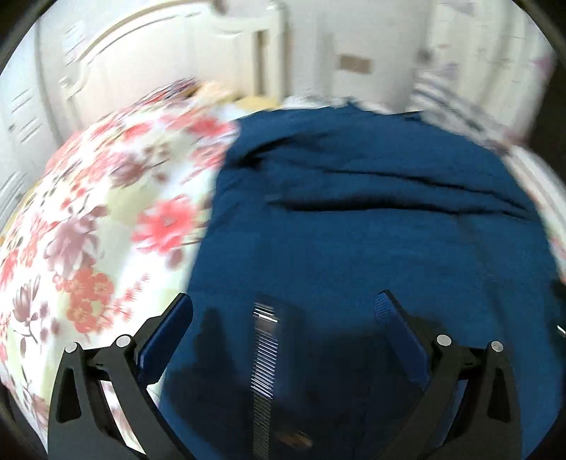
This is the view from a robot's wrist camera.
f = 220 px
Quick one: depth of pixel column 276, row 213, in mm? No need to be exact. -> 184
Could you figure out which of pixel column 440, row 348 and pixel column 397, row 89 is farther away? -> pixel column 397, row 89
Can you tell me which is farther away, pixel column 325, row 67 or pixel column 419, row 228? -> pixel column 325, row 67
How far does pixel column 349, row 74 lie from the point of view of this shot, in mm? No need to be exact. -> 830
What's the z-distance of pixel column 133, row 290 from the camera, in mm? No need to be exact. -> 153
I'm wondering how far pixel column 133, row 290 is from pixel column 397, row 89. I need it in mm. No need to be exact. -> 1284
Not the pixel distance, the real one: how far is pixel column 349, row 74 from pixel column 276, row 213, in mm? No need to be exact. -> 1059
